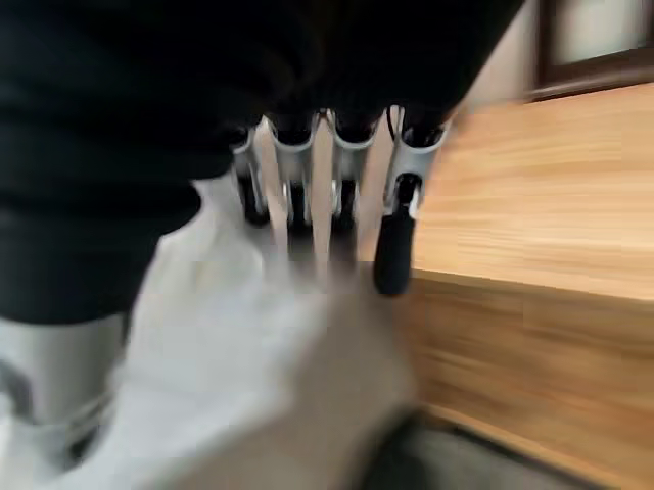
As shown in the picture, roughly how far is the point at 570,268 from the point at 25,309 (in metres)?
0.413

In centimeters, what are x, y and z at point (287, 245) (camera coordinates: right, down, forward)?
(-1.2, -0.8, 16.5)

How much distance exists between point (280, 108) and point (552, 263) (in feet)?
1.192

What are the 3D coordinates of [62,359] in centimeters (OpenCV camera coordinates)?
(-5.1, 2.0, 6.7)

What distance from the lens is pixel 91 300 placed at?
0.062 metres

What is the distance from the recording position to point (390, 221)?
4.88 inches

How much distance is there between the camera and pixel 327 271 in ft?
0.597

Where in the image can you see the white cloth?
(246, 356)

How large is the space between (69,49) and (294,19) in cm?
3.1

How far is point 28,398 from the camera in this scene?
0.067 m

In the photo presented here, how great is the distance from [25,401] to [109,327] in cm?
2.3

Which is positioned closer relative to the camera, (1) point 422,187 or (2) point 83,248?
(2) point 83,248

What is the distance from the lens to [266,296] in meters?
0.183

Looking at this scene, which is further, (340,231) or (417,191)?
(340,231)

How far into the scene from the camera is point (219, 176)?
6.6cm

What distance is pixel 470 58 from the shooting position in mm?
68

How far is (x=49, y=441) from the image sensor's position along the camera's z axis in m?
0.071

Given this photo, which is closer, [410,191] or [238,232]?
[410,191]
